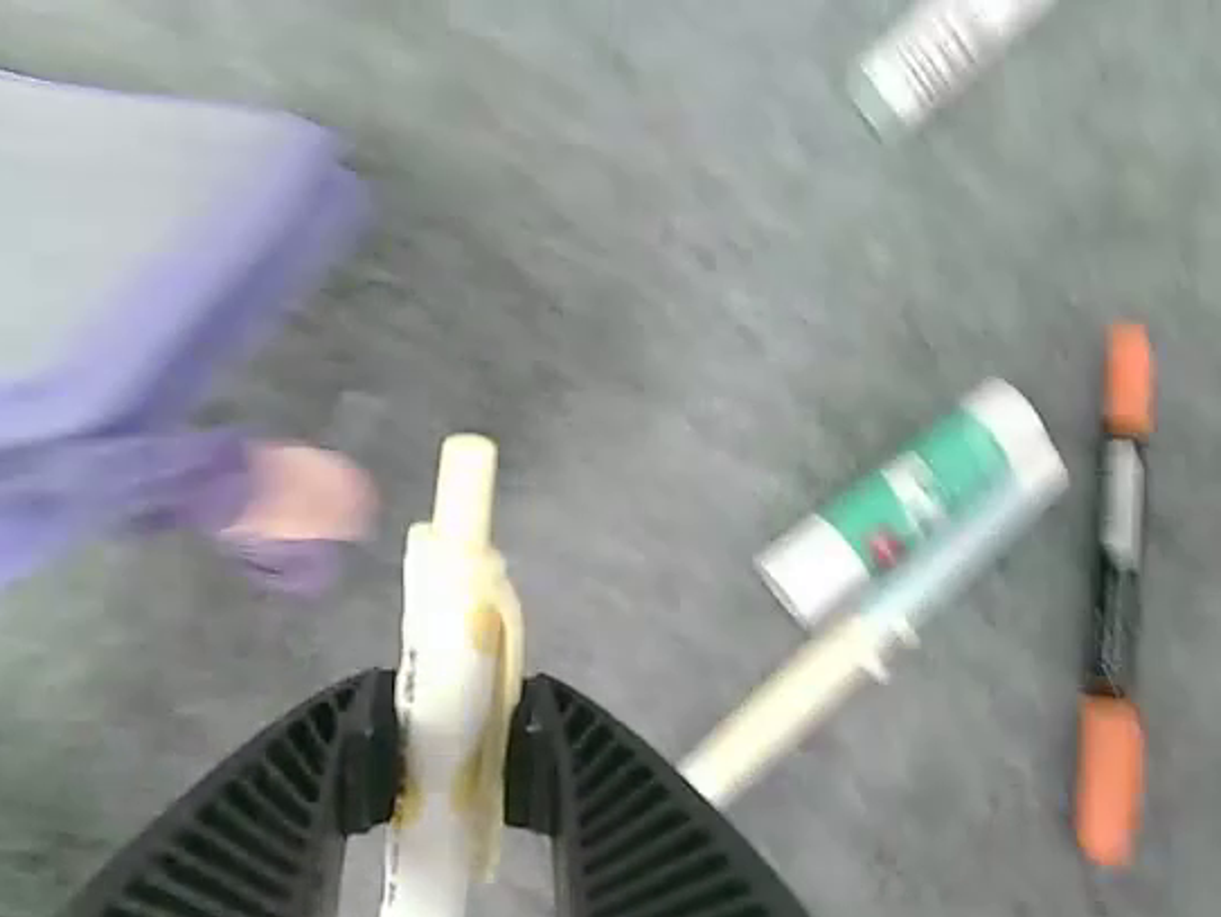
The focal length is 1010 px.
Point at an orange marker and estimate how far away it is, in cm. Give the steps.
Pixel: (1118, 591)
Edge pixels: (1104, 866), (1134, 326)
Apparent size = sqrt((1134 - 1104)^2 + (866 - 326)^2) = 541 px
True size ≈ 14.8 cm
Distance from the camera = focal length * true size / apparent size = 1010 * 14.8 / 541 = 27.6 cm
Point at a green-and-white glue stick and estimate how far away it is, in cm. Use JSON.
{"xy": [911, 499], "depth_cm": 27.1}
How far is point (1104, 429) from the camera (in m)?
0.29
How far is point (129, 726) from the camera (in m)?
0.29
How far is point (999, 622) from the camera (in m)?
0.29
